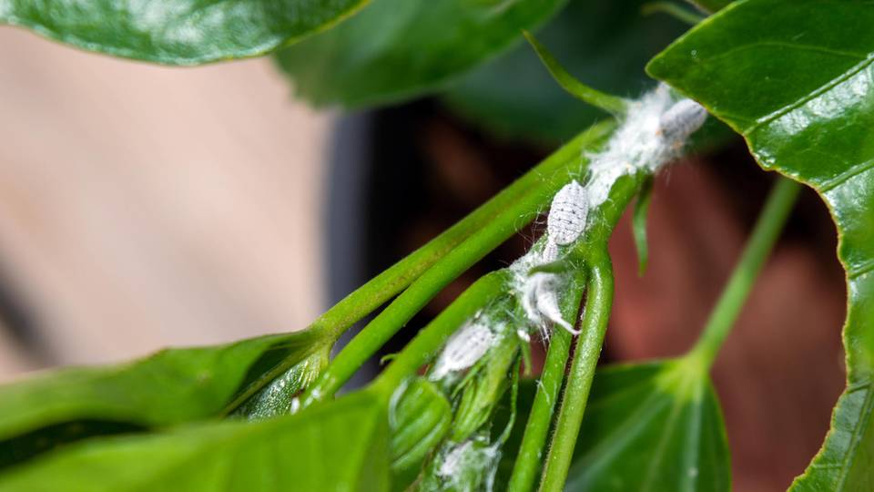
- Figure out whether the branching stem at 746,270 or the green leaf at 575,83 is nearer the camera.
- The green leaf.
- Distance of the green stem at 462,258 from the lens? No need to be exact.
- Around 7 cm.
